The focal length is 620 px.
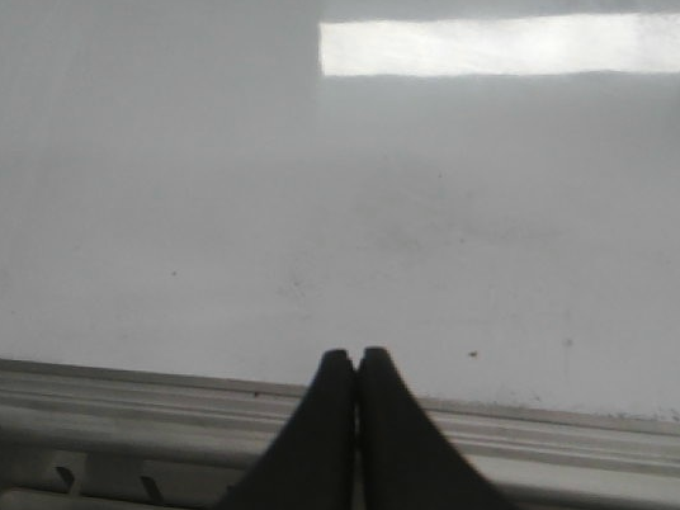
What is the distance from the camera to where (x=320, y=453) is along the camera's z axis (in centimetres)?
8.0

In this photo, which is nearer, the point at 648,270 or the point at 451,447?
the point at 451,447

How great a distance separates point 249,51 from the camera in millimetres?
277

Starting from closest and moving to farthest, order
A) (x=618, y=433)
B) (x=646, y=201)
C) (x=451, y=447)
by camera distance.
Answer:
(x=451, y=447)
(x=618, y=433)
(x=646, y=201)

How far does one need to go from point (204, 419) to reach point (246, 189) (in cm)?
8.8

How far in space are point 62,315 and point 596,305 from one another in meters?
0.20

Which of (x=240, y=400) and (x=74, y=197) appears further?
(x=74, y=197)

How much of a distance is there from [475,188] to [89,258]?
15.1cm

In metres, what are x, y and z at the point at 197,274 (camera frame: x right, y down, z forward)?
(-0.054, 0.007, 0.238)

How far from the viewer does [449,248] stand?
23.2 centimetres

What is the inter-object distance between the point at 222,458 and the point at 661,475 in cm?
14.6

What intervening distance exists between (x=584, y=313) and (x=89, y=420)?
17.6cm

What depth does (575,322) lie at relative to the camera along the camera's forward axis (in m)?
0.22

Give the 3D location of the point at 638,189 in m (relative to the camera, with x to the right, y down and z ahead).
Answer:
(0.114, -0.025, 0.233)

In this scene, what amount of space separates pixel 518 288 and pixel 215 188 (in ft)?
0.41

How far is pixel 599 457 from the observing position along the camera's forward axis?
0.685 feet

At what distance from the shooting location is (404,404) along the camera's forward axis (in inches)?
3.65

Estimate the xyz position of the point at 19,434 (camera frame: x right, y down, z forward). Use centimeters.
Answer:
(-11.2, 6.2, 22.7)

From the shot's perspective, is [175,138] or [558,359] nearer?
[558,359]

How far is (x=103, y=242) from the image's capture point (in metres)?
0.24

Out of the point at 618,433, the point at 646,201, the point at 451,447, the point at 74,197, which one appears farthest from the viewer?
the point at 74,197

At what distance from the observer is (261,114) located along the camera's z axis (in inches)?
10.32

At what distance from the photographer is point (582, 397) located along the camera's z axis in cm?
21.8
